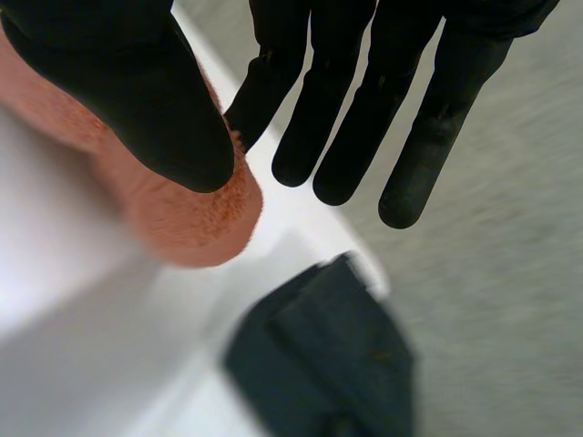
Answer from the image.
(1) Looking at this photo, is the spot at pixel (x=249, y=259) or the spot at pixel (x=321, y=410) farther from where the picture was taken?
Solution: The spot at pixel (x=249, y=259) is more distant.
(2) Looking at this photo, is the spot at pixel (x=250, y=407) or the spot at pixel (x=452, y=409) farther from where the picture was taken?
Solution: The spot at pixel (x=452, y=409) is more distant.
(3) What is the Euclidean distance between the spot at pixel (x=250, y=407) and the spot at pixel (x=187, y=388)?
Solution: 6.0 centimeters or so.
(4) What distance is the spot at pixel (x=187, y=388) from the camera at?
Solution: About 27.2 centimeters from the camera.
